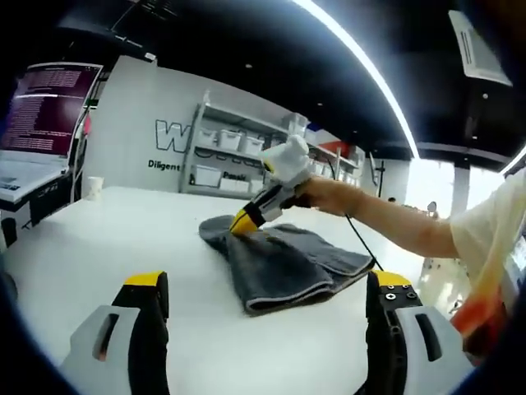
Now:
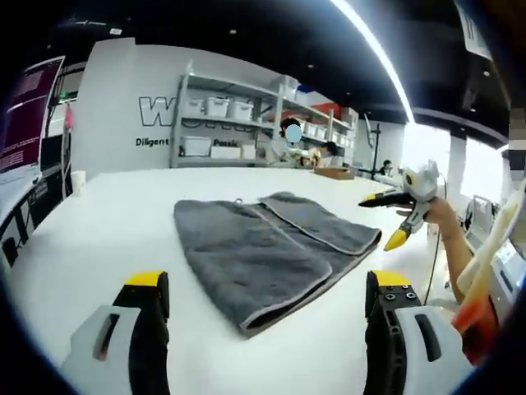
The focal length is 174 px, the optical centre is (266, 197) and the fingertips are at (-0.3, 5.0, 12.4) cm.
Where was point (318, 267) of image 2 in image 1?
[320, 273]
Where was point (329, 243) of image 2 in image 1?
[325, 266]
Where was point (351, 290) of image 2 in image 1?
[345, 302]
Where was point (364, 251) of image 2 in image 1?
[358, 273]
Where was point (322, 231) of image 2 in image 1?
[319, 256]
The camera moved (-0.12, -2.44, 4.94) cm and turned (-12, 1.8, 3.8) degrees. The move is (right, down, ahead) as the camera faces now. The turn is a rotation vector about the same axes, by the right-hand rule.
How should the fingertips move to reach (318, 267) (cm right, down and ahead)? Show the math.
Same point in image 1: (320, 273)
Lens distortion: too large to triangulate
Estimated depth ~ 23.0 cm
Right of the camera ~ 7.6 cm
Down from the camera ~ 10.2 cm
From the fingertips = (right, down, depth) - fingertips = (7.6, 10.2, 23.0) - (-0.3, 5.0, 12.4) = (7.9, 5.2, 10.6) cm
Is that point where the fingertips would close? no
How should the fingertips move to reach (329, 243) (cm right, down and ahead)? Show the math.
Same point in image 1: (325, 266)
Lens distortion: too large to triangulate
Estimated depth ~ 30.5 cm
Right of the camera ~ 11.8 cm
Down from the camera ~ 8.8 cm
From the fingertips = (right, down, depth) - fingertips = (11.8, 8.8, 30.5) - (-0.3, 5.0, 12.4) = (12.1, 3.8, 18.1) cm
Is that point where the fingertips would close? no
